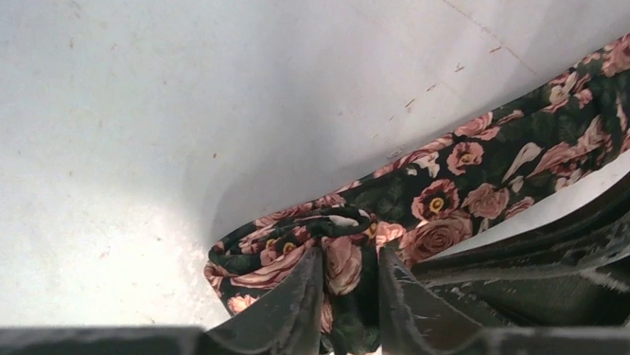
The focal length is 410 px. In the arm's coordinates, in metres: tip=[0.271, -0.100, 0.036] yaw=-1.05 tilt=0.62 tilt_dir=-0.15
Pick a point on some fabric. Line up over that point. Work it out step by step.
Fabric: at (457, 186)
Where the gripper would land: (351, 255)
Offset right in the image ≈ 0.058 m
Offset up in the image ≈ 0.011 m
Image right, in the arm's axes = (cos(yaw), sin(yaw)) = (cos(-1.05), sin(-1.05)) = (0.498, -0.867)
Image up, in the arm's axes = (-sin(yaw), cos(yaw)) = (0.867, 0.498)
Move = offset right * image right + offset up * image up = 0.058 * (0.498, -0.867) + 0.011 * (0.867, 0.498) = (0.038, -0.045) m
New position = tip + move = (0.271, -0.100) + (0.038, -0.045) = (0.309, -0.145) m
Distance to move = sqrt(0.038^2 + (-0.045)^2) = 0.059 m
Lined up to begin with (within 0.02 m)? 0.059 >= 0.02, so no
